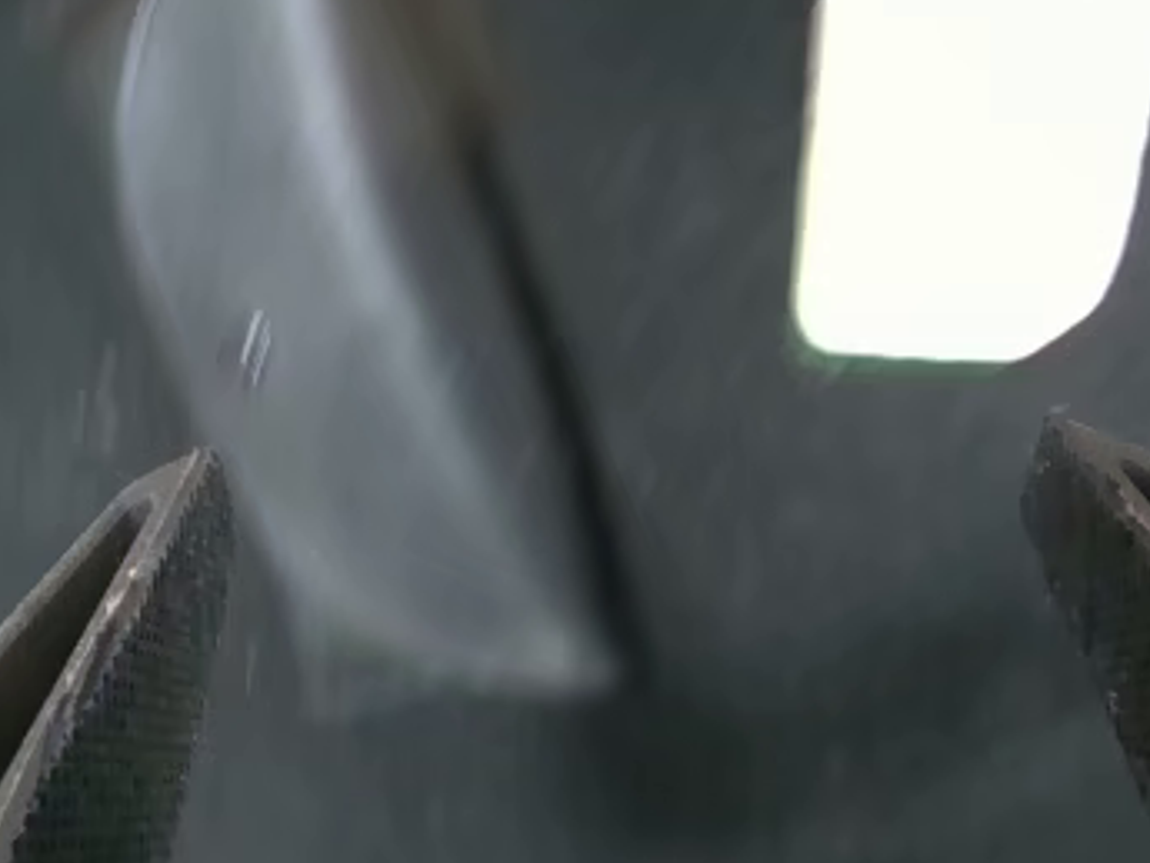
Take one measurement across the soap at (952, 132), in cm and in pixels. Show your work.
True span ≈ 7.6 cm
Edge pixels: (803, 121), (1145, 147)
Apparent span = sqrt((1145 - 803)^2 + (147 - 121)^2) = 343 px
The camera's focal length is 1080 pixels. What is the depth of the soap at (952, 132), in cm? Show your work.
Distance from the camera = focal length * true span / apparent span = 1080 * 7.6 / 343 = 23.9 cm
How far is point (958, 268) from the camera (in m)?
0.230
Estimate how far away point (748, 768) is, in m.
0.258
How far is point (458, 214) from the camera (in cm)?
23.0
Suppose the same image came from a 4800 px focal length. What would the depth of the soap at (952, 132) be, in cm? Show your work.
Distance from the camera = focal length * true span / apparent span = 4800 * 7.6 / 343 = 106.4 cm
